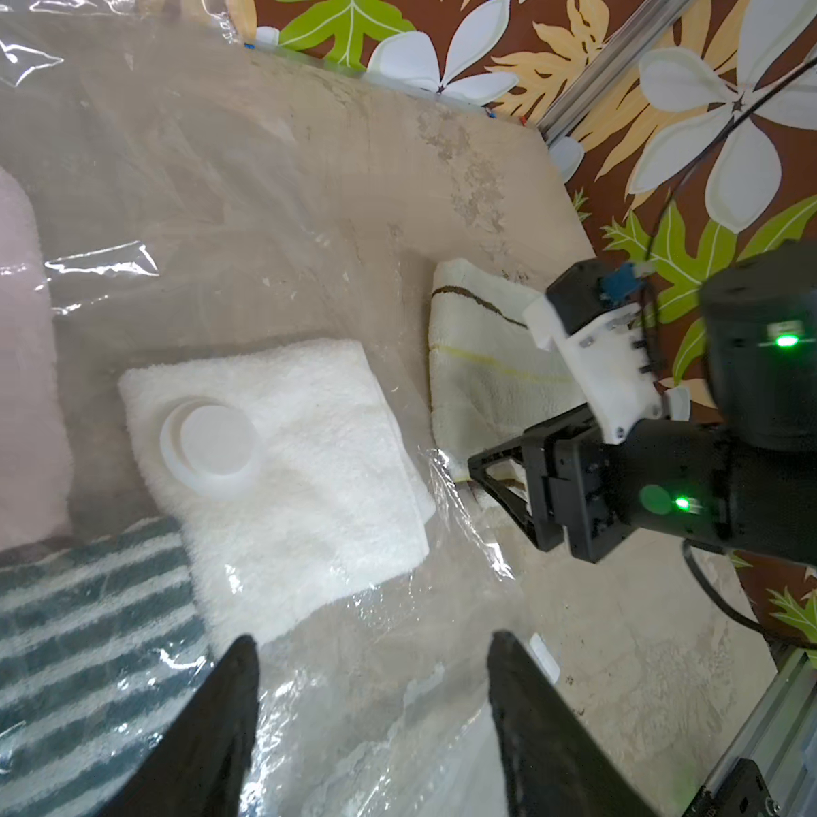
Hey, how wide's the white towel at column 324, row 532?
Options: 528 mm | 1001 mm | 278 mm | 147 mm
147 mm

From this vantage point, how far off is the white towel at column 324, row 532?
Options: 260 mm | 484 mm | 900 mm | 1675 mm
260 mm

